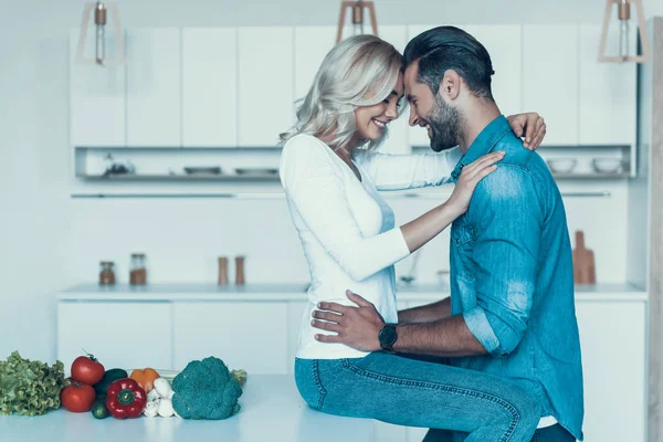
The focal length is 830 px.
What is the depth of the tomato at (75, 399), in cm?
231.2
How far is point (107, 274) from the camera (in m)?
5.145
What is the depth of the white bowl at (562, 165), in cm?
498.4
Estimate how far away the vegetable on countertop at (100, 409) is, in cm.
226.0
